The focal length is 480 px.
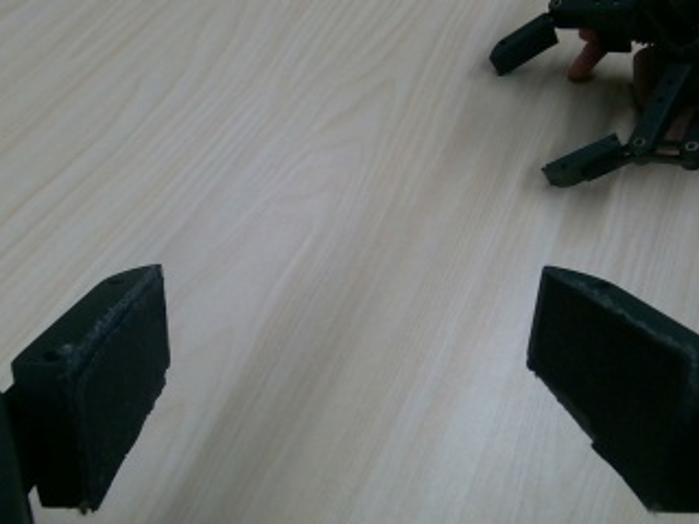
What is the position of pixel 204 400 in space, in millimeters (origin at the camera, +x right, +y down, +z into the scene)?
(-66, 63, 211)

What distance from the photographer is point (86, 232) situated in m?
0.237

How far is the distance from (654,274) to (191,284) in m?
0.256

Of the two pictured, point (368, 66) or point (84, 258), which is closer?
point (84, 258)

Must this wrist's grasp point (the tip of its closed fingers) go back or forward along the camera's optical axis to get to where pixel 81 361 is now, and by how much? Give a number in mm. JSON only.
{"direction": "back", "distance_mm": 52}

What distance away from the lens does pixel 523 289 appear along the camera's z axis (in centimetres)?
26.4

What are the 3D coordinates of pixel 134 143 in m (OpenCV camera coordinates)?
(-0.126, -0.070, 0.266)

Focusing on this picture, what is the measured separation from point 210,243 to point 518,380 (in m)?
0.171

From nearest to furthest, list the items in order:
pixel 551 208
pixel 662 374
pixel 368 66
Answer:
pixel 662 374
pixel 551 208
pixel 368 66

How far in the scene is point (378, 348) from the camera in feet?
0.775

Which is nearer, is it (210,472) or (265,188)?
(210,472)

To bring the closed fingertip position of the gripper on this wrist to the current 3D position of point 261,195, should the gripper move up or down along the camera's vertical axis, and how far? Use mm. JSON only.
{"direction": "up", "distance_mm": 45}

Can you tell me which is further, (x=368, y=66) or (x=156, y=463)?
(x=368, y=66)

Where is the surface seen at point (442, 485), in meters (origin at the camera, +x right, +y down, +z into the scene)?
(0.041, 0.099, 0.213)

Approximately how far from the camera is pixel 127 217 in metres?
0.244

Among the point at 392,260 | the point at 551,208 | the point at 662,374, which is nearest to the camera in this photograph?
the point at 662,374

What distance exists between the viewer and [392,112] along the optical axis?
308 mm

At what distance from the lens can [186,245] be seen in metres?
0.243

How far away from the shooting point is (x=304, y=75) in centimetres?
31.0

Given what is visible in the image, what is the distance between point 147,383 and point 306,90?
10.18 inches

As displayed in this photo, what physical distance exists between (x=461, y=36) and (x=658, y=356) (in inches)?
13.15

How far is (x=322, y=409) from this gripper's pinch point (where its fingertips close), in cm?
12.2

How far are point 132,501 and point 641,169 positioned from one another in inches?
13.46

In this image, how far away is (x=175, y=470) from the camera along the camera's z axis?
0.197 meters

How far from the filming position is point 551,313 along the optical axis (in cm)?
9.4

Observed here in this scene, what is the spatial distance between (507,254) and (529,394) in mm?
77

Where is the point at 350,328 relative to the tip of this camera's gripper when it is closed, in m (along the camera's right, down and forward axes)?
(0.001, 0.026, 0.124)
